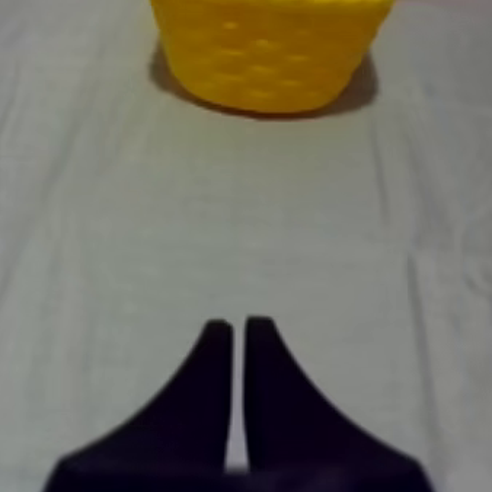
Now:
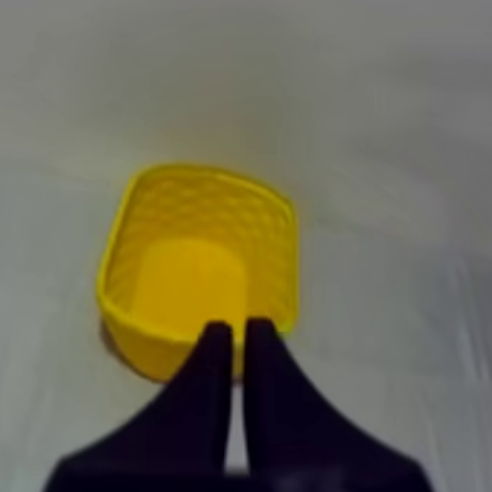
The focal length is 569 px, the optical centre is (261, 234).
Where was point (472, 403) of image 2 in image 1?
out of view
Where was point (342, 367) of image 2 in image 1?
[451, 104]
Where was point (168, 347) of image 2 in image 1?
[241, 14]
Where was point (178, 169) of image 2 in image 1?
out of view
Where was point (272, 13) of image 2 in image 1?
out of view
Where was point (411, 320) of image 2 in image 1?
out of view
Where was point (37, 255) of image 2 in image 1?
[68, 22]
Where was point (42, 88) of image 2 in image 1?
out of view
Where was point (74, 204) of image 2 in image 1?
out of view
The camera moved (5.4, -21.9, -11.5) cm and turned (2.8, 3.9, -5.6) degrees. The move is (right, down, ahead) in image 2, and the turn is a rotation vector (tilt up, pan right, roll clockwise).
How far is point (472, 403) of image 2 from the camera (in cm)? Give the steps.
Match in image 1: out of view, so can't triangulate
Estimated depth: about 59.6 cm
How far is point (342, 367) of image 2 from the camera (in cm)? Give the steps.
Match in image 1: (451, 104)
Lens distortion: too large to triangulate
Estimated depth: about 59.5 cm
